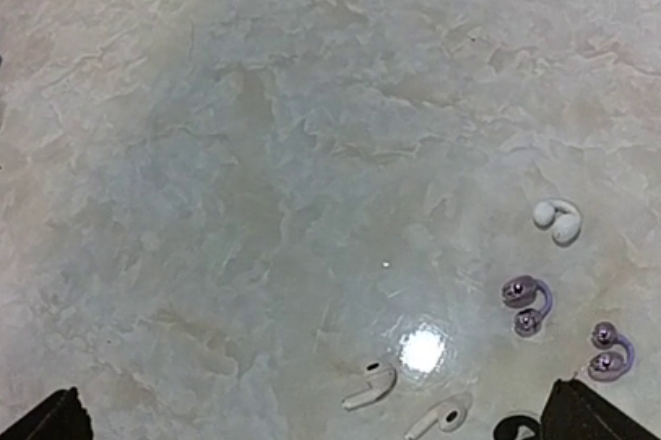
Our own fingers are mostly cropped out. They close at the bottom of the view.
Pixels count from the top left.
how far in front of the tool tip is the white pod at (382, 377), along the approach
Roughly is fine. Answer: Close to 13 centimeters.
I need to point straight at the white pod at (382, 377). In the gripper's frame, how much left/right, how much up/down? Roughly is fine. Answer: The sideways and vertical offset from the gripper's axis to the white pod at (382, 377) is 4 centimeters right and 14 centimeters down.
